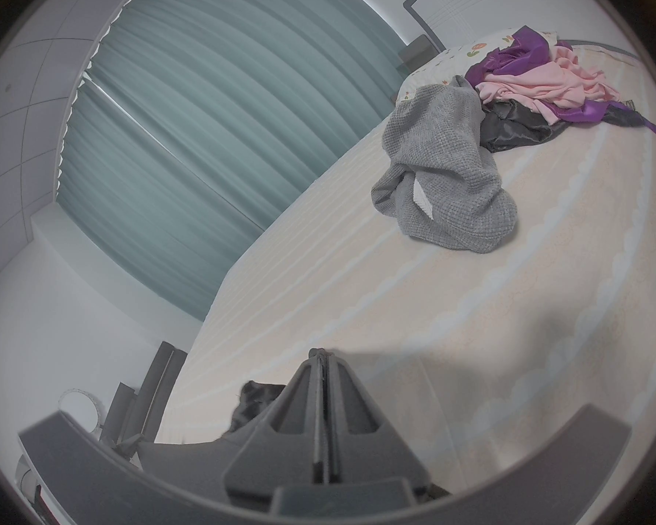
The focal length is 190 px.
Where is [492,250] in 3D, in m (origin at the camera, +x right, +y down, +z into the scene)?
(0.144, -0.011, 0.137)

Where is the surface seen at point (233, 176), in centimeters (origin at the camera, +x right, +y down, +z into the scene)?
(-68.8, -62.7, 122.9)

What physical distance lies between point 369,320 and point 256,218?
1427 millimetres

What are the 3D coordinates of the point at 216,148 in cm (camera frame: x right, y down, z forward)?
(-78.6, -81.1, 109.6)

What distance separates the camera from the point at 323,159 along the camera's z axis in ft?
3.995

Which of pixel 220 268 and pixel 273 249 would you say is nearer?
pixel 273 249

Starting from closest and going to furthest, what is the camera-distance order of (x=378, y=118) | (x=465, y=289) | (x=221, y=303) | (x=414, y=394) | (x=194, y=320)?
1. (x=414, y=394)
2. (x=465, y=289)
3. (x=221, y=303)
4. (x=378, y=118)
5. (x=194, y=320)

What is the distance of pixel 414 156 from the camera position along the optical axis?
16.8cm

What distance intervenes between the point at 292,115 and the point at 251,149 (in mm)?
361

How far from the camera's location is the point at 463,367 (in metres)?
0.108

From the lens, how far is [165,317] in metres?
1.793

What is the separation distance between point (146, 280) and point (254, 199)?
1798 mm

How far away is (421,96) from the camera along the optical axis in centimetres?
15.6

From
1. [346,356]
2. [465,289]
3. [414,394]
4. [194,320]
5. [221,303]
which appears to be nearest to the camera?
[414,394]

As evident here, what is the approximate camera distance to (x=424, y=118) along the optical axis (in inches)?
6.57

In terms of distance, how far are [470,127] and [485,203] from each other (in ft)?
0.351

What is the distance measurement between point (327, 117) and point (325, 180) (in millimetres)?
615

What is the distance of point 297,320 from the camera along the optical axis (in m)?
0.292

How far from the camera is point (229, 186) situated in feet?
4.164

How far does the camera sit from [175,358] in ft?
5.215

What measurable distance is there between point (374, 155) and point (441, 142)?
0.465 meters

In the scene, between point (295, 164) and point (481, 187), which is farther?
point (295, 164)

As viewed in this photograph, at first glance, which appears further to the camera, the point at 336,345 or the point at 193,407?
the point at 193,407
